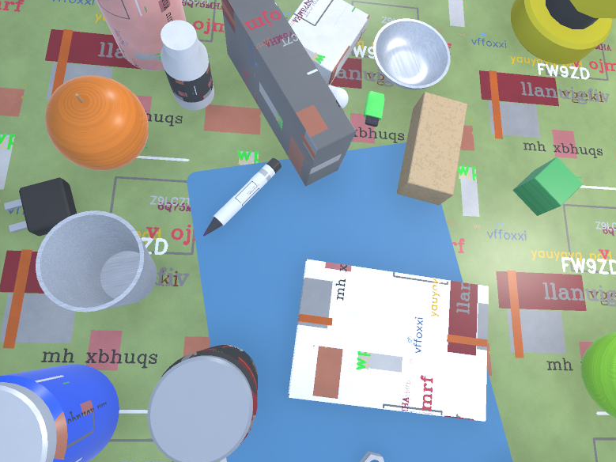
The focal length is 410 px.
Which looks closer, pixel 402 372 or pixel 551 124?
pixel 402 372

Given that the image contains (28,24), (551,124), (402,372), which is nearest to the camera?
(402,372)

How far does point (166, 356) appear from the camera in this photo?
37.6cm

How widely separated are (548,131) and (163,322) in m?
0.47

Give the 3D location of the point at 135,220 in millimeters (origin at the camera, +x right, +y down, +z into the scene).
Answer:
(-167, -10, 402)

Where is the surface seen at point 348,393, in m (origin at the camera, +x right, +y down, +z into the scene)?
(0.036, 0.147, 0.373)

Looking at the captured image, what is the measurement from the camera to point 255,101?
0.45 meters

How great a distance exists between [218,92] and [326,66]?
11.8 centimetres

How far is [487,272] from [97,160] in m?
0.39

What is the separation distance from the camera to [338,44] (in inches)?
17.51

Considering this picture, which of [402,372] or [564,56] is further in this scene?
[564,56]

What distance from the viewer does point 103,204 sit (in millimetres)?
402

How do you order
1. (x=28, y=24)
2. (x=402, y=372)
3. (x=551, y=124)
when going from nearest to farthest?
1. (x=402, y=372)
2. (x=28, y=24)
3. (x=551, y=124)

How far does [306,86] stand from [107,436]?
333 mm

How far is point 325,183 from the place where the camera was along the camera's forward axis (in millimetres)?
432

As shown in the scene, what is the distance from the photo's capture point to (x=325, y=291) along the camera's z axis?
0.39 m

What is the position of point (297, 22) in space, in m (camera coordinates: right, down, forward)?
(-0.011, -0.224, 0.446)

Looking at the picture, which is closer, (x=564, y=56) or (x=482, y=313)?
(x=482, y=313)

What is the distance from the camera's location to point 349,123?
35.3 cm

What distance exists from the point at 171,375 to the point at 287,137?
0.817 feet

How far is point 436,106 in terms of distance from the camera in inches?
16.89

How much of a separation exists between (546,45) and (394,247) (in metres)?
0.30

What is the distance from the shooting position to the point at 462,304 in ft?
1.33
